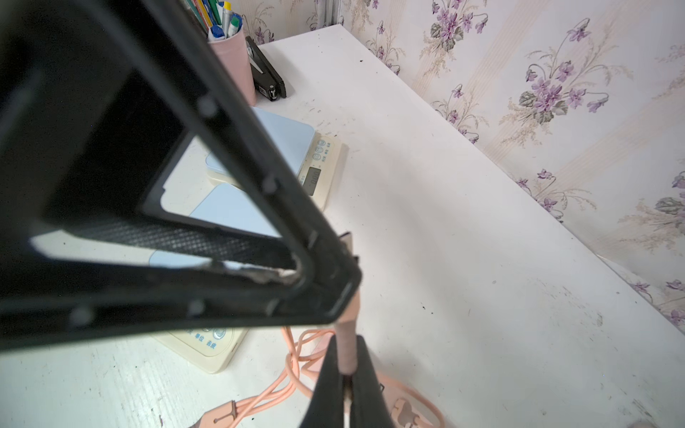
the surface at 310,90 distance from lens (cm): 48.2
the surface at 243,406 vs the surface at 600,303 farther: surface at 600,303
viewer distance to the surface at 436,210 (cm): 39.1
